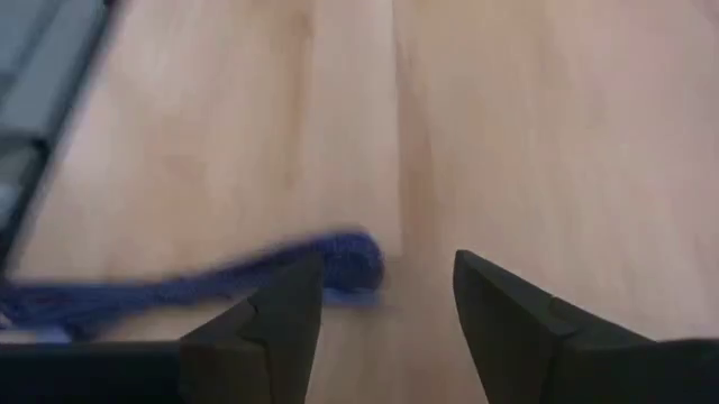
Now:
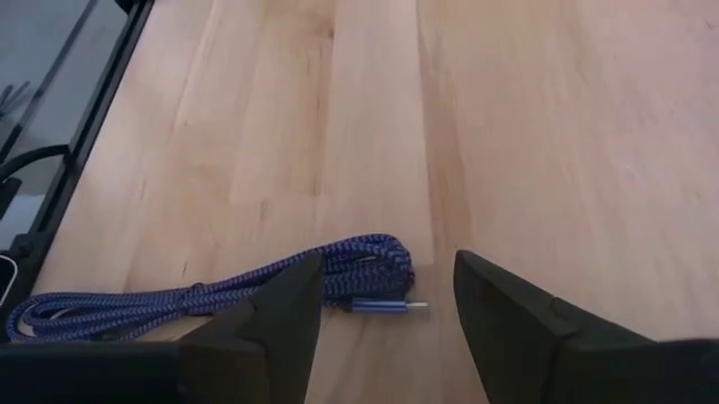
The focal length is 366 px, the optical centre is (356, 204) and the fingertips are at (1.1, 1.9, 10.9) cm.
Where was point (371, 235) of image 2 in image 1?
[352, 232]
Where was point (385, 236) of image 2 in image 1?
[365, 233]
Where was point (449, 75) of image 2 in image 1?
[423, 80]
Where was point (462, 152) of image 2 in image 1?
[432, 152]
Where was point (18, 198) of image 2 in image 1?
out of view
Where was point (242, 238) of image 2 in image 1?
[219, 232]
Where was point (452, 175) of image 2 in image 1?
[421, 173]
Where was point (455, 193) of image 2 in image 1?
[424, 190]
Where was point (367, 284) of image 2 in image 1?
[345, 278]
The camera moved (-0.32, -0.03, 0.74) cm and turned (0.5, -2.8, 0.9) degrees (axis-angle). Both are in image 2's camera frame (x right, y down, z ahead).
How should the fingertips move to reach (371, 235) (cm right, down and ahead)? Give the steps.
In image 1: (352, 232)
Lens distortion: small, but the parallax is too slight for a reliable depth
Depth ≈ 13.4 cm
Right of the camera = (x - centre x) × depth / focal length = (371 - 356) × 13.4 / 366 = 0.5 cm
Down from the camera = (y - centre y) × depth / focal length = (235 - 204) × 13.4 / 366 = 1.1 cm
From the fingertips = (right, down, depth) - fingertips = (0.5, 1.1, 13.4) - (1.1, 1.9, 10.9) = (-0.6, -0.8, 2.5) cm
Would the fingertips close on that exact spot? no
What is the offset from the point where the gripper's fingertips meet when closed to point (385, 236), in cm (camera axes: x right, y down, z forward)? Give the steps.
In image 1: (365, 233)
Lens distortion: small
With the camera's turn undone = (365, 233) rotated by (-0.5, 2.8, -0.9) degrees = (383, 236)
Parallax in x = 383 - 385 = -2 px, too small to triangulate
Depth ≈ 13.2 cm
Right of the camera = (x - centre x) × depth / focal length = (385 - 356) × 13.2 / 366 = 1.0 cm
Down from the camera = (y - centre y) × depth / focal length = (236 - 204) × 13.2 / 366 = 1.2 cm
From the fingertips = (right, down, depth) - fingertips = (1.0, 1.2, 13.2) - (1.1, 1.9, 10.9) = (-0.1, -0.7, 2.3) cm
Would the fingertips close on that exact spot? no
